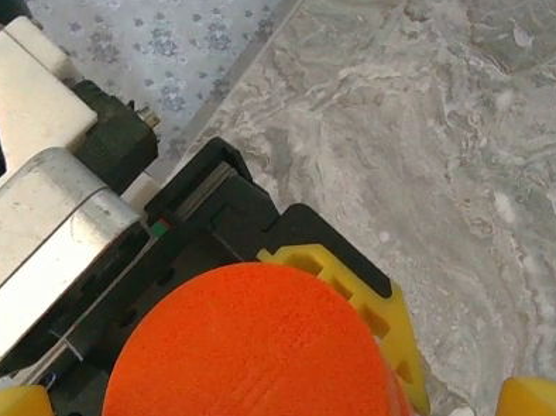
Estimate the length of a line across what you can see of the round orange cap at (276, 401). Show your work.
Actual span ≈ 4.8 cm
Edge pixels: (105, 401), (388, 401)
Span in pixels = 388 − 105 = 283 px
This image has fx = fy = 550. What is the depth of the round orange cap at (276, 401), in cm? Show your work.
Distance from the camera = focal length × actual span ÷ span in pixels = 550 × 4.8 ÷ 283 = 9.3 cm
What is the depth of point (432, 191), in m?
0.525
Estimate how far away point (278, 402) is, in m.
0.087
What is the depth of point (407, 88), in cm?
59.8
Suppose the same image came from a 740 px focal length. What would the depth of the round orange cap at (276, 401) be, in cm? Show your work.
Distance from the camera = focal length × actual span ÷ span in pixels = 740 × 4.8 ÷ 283 = 12.6 cm
